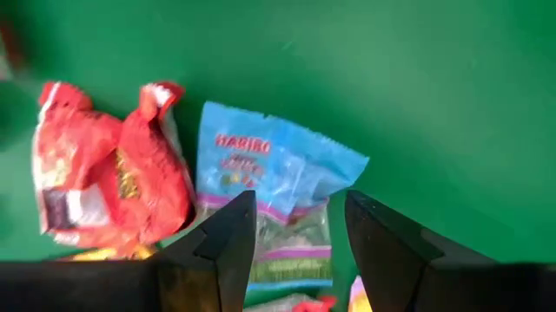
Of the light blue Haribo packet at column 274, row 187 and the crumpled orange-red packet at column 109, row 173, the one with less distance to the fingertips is the light blue Haribo packet.
